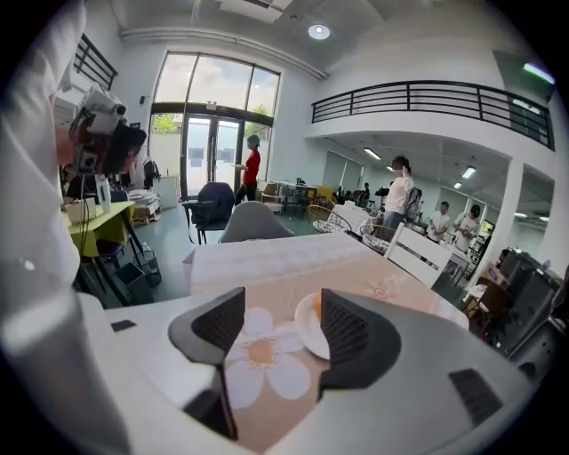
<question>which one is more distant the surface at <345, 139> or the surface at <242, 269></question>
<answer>The surface at <345, 139>.</answer>
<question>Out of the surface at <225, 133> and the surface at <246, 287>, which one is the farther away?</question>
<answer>The surface at <225, 133>.</answer>
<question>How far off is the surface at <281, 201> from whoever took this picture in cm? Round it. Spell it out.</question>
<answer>Three hundred sixty centimetres.</answer>
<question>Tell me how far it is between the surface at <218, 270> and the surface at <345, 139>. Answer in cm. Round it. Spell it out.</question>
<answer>Five hundred thirty-five centimetres.</answer>
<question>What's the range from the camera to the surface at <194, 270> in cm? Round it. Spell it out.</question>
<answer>Thirty centimetres.</answer>
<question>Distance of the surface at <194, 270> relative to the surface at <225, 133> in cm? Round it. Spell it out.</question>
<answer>Four hundred twenty centimetres.</answer>
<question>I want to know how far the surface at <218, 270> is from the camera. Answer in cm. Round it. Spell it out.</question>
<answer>Thirty-two centimetres.</answer>
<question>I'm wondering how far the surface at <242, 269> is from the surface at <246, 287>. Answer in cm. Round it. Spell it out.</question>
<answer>Six centimetres.</answer>
